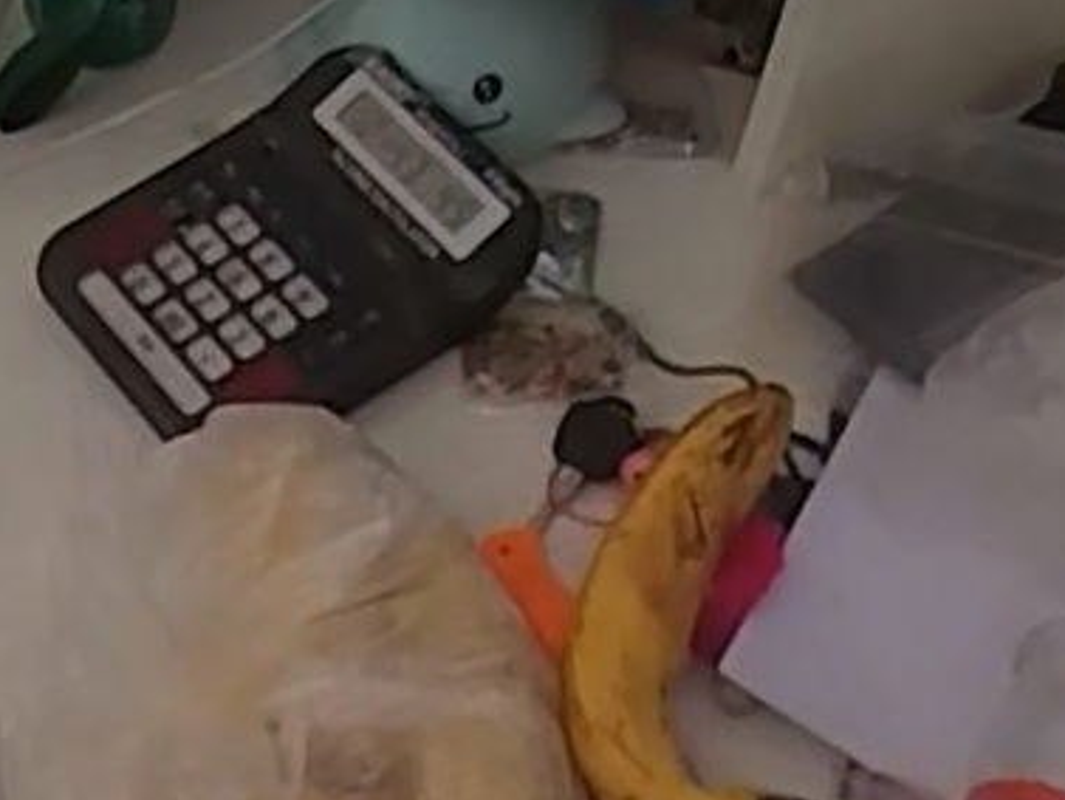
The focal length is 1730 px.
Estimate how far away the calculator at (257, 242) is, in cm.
72.1
